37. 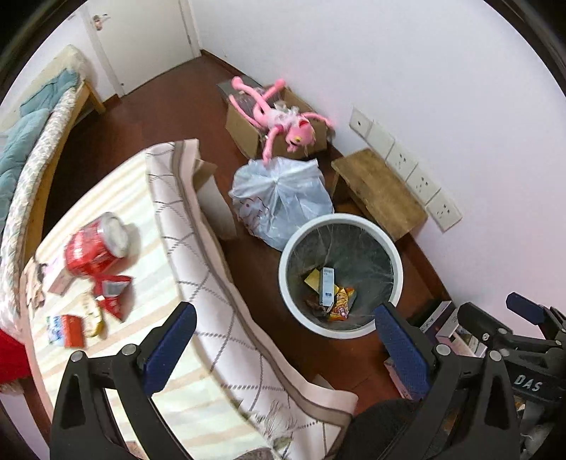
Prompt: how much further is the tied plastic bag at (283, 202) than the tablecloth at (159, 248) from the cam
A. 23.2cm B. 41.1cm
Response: B

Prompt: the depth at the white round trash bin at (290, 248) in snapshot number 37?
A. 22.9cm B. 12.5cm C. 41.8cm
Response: C

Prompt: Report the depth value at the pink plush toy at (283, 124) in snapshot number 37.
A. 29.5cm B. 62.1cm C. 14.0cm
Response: B

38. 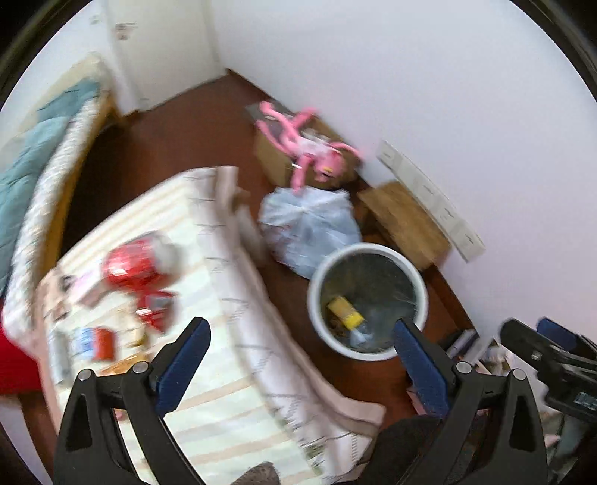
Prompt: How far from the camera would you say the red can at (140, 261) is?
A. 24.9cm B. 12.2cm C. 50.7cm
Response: A

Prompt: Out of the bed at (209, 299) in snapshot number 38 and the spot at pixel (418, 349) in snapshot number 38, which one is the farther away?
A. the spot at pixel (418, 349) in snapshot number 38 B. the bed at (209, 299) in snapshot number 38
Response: B

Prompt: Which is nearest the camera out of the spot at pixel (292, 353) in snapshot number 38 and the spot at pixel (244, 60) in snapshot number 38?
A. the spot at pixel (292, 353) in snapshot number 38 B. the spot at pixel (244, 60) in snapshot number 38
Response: A

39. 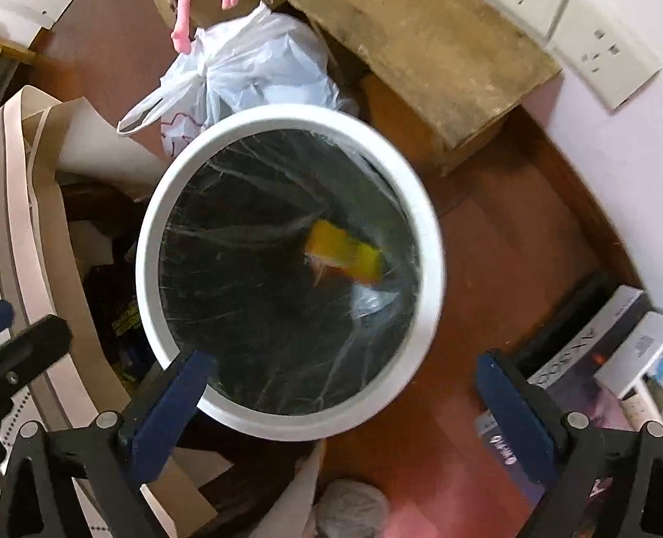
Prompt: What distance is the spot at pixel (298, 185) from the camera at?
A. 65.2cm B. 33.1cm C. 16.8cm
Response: B

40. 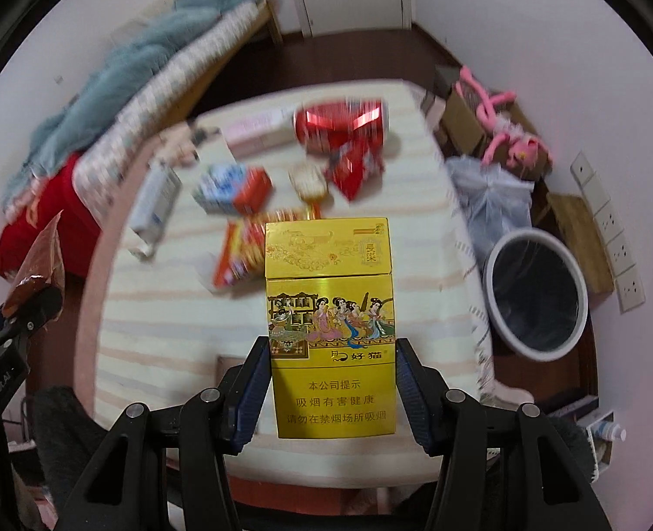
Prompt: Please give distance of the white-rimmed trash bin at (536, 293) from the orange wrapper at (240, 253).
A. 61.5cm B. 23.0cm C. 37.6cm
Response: A

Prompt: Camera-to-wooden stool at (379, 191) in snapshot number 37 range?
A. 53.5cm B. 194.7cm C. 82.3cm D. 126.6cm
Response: A

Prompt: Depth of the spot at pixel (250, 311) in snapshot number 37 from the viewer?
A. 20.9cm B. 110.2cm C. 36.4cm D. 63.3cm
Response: D

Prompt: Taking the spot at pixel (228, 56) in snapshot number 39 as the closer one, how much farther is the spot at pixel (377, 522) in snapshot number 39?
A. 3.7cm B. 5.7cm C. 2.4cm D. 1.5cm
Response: B

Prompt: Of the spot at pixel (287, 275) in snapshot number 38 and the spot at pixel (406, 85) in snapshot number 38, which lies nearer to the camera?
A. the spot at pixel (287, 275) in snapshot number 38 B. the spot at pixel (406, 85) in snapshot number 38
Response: B

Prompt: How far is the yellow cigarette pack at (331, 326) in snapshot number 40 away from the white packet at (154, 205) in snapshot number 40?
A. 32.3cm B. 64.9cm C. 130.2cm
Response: A

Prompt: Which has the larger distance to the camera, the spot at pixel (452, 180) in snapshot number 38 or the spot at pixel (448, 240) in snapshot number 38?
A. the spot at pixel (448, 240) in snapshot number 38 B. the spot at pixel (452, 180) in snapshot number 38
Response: A

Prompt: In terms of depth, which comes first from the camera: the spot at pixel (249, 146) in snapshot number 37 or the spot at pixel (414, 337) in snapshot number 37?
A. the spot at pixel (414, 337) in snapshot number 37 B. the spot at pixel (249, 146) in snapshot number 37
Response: A

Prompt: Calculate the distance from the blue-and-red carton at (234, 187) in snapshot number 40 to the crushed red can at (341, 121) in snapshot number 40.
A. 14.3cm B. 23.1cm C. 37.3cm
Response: A

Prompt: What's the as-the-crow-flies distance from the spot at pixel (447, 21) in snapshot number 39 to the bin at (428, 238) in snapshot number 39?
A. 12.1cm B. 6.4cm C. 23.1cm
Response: C

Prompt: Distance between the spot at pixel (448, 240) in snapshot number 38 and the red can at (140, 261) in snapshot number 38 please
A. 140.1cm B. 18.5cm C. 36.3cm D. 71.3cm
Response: D

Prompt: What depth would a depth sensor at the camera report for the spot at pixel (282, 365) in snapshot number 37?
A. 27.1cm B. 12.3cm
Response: A

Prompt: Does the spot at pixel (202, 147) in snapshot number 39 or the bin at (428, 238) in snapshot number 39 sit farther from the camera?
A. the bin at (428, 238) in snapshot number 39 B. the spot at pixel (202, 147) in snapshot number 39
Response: B

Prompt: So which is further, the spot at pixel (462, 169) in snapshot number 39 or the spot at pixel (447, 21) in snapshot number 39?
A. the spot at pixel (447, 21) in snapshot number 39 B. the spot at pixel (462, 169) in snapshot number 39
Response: B

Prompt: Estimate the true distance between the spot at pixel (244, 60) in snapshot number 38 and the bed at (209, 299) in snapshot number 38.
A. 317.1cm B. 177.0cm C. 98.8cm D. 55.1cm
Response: B

